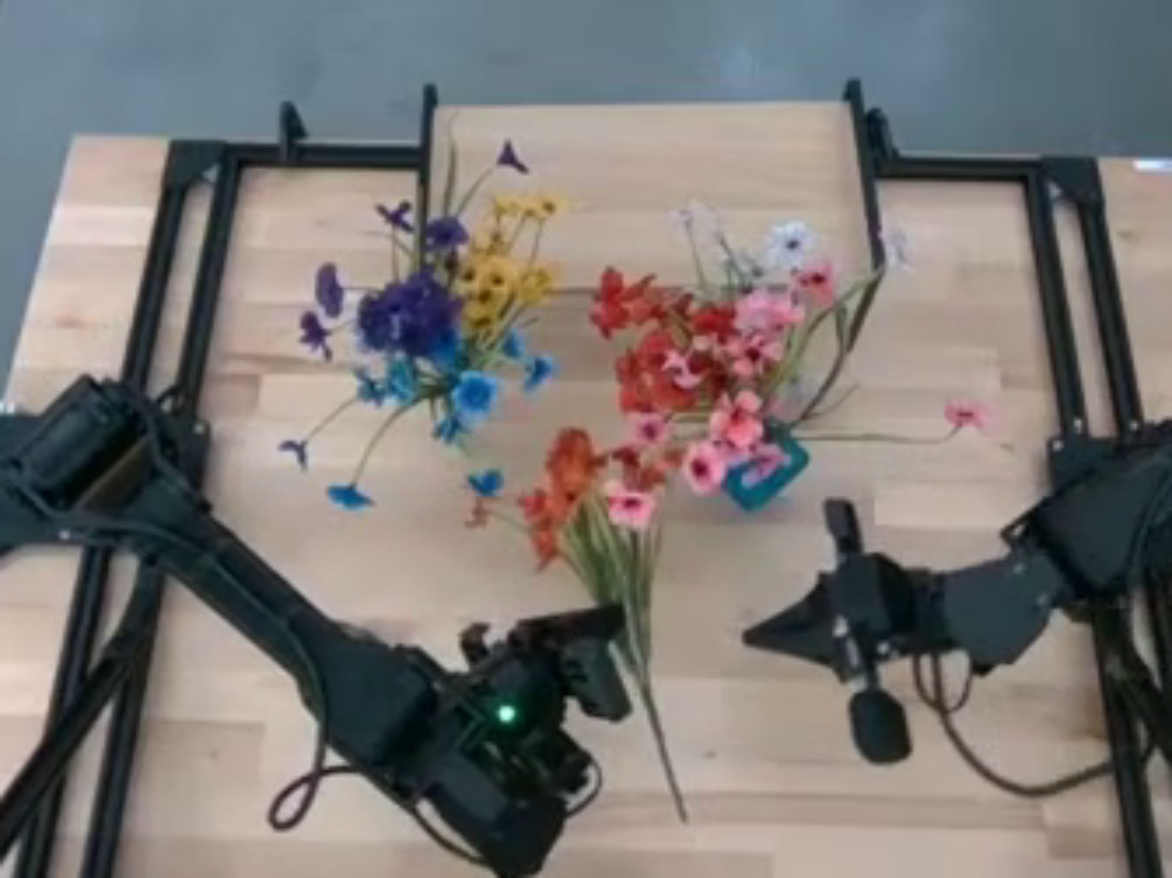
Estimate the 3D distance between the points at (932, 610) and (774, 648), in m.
0.120
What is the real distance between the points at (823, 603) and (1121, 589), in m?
0.203
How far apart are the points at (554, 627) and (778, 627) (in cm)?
16.7
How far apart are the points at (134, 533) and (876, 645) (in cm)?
47.1
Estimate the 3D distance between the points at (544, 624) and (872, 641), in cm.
24.6
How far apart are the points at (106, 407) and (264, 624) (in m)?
0.163
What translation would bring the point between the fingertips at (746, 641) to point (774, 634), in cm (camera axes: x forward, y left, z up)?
0.0, -2.1, 0.5
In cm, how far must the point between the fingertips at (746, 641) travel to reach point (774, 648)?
2.5
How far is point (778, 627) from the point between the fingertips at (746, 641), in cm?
2.8
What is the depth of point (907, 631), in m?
0.739
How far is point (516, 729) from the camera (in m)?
0.781
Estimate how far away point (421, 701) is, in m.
0.709
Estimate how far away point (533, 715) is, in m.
0.790
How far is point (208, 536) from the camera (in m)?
0.658
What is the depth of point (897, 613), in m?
0.753
